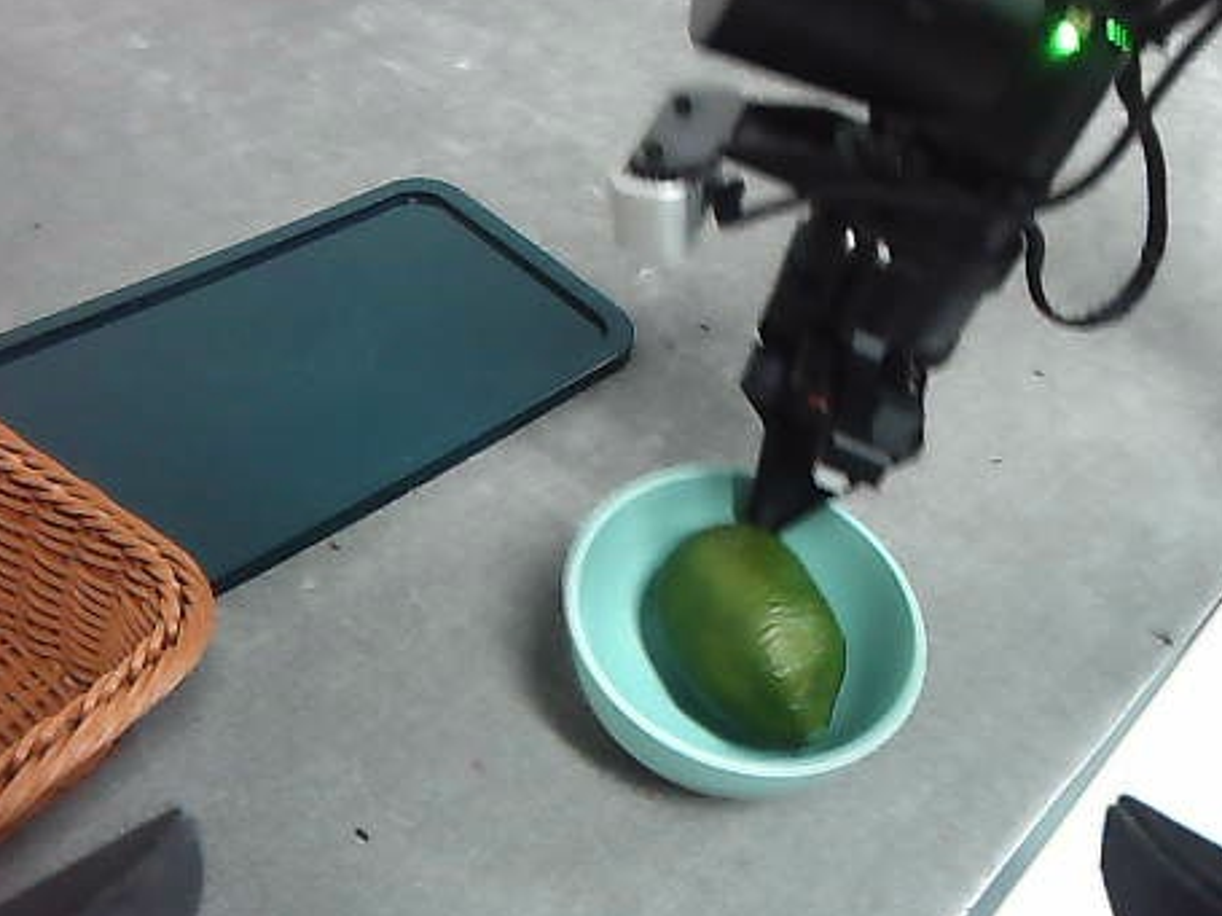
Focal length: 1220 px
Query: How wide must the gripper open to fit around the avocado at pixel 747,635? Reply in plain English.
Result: The avocado at pixel 747,635: about 6.4 cm.
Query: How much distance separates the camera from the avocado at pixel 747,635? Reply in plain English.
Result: Roughly 41.2 cm from the viewpoint.
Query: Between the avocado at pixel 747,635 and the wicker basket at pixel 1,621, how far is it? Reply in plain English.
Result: My estimate is 25.4 cm.
